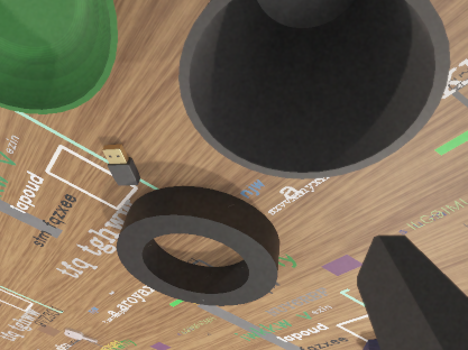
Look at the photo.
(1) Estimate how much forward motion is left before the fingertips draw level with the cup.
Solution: about 8 cm
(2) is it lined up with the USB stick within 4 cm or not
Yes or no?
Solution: no
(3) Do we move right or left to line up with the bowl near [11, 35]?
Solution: left
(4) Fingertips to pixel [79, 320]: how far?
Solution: about 43 cm
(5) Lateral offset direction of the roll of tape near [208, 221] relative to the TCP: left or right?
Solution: right
